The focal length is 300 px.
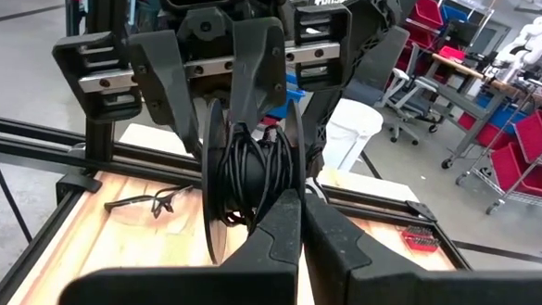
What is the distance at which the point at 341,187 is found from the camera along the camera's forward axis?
2.401ft

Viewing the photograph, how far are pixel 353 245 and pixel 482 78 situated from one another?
3598 millimetres

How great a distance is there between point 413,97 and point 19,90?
3598mm

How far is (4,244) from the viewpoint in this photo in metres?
1.109

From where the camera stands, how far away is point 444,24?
13.358ft

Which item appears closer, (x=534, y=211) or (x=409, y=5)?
(x=534, y=211)

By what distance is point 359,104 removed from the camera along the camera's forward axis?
1980 mm

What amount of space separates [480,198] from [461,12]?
9.967 ft

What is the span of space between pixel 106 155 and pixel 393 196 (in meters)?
0.663

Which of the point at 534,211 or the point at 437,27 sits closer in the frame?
the point at 534,211

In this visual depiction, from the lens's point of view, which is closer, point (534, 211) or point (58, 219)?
point (58, 219)

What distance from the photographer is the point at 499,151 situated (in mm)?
2764

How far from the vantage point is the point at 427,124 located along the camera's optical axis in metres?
4.286

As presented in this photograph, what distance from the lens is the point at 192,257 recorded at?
1.450ft

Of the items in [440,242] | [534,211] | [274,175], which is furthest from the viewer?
[534,211]

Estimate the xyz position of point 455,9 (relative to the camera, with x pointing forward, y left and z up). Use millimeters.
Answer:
(4326, -2695, 2086)

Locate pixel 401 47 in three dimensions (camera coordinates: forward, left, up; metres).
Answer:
(2.671, -1.173, 0.940)

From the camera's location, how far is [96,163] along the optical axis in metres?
0.519

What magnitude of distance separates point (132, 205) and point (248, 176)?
1.422 ft

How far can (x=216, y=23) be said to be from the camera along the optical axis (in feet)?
0.596

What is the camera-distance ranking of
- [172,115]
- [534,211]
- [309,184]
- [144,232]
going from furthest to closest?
[534,211] → [309,184] → [144,232] → [172,115]

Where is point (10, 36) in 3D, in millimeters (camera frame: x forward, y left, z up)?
(2483, 2166, 963)

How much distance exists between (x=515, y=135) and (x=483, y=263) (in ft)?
4.570
